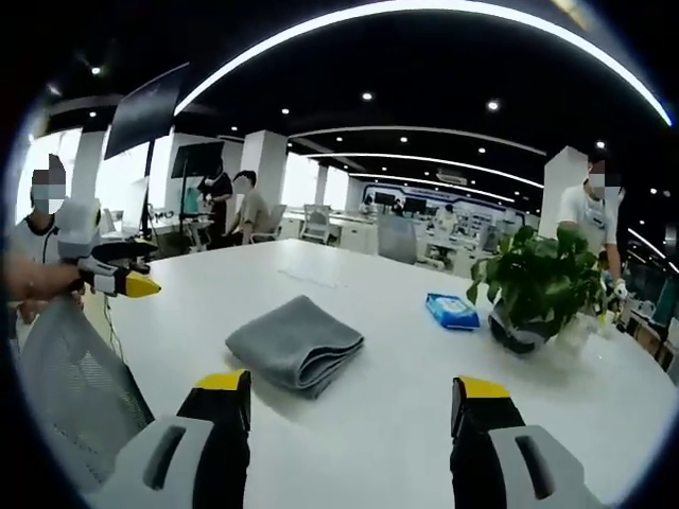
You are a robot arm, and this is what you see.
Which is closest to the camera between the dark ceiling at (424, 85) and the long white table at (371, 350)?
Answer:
The closer one is the long white table.
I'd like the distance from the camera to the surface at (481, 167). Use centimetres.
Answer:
That's 420.8cm.
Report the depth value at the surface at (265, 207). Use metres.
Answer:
2.185m, roughly.
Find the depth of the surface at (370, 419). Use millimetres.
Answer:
Its depth is about 238mm.
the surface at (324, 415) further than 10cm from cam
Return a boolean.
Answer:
True
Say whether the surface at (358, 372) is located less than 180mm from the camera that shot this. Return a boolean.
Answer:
False
